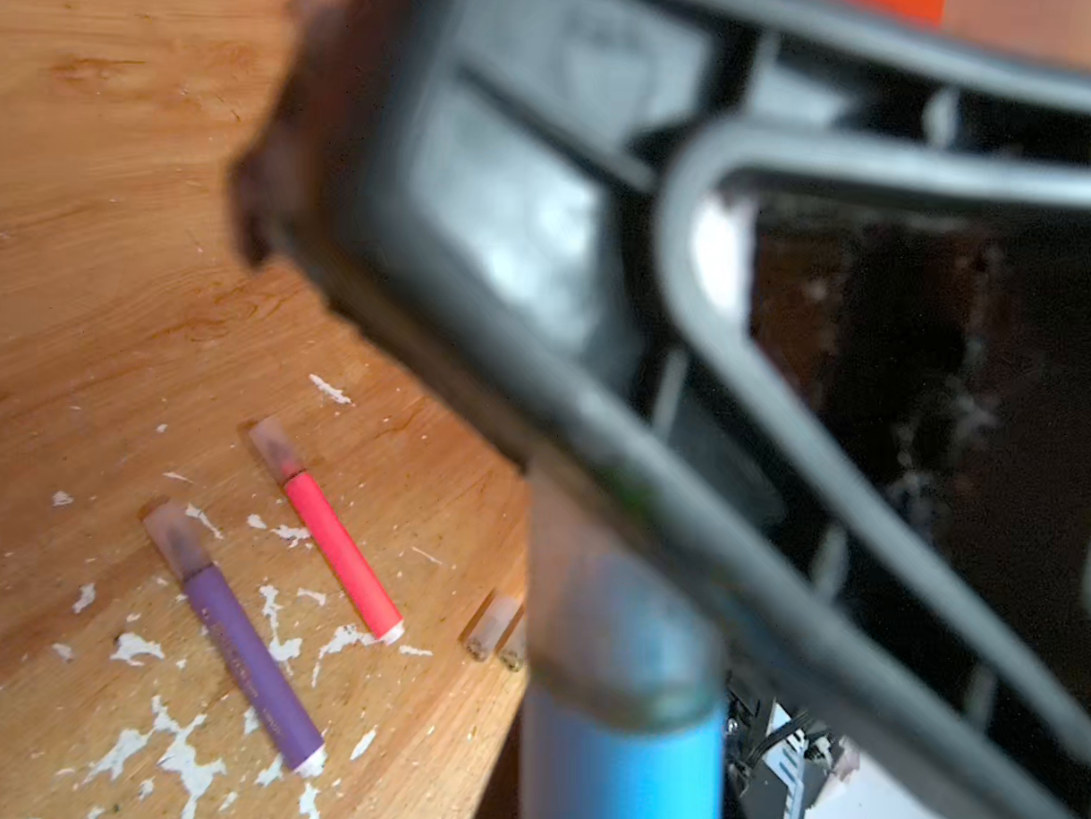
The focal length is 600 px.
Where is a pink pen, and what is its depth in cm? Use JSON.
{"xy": [337, 550], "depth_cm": 32.4}
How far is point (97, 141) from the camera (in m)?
0.377
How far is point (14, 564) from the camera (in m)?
0.252
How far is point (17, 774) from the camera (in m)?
0.223
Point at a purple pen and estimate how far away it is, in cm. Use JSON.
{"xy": [243, 653], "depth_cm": 27.4}
